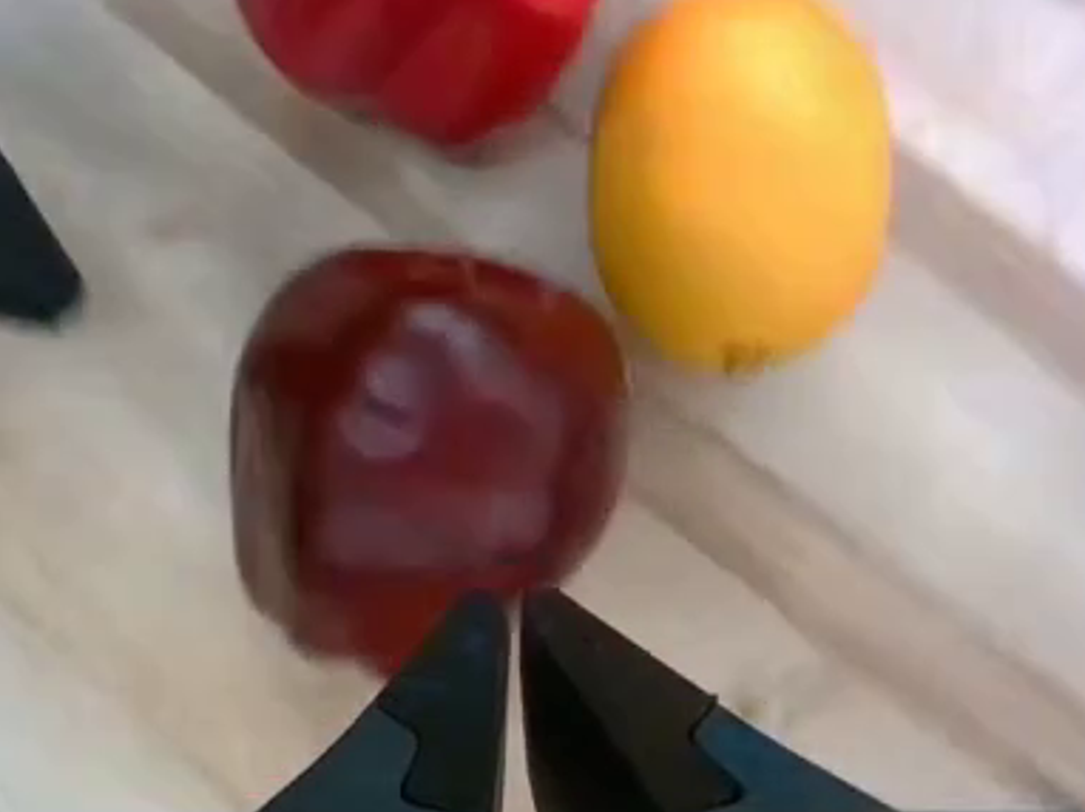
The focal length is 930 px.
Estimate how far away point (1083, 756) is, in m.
0.206
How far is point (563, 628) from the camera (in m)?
0.092
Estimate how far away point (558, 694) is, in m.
0.084
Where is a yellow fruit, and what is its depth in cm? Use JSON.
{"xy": [739, 143], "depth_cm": 16.0}
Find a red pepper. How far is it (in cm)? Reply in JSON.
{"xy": [430, 49], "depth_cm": 17.2}
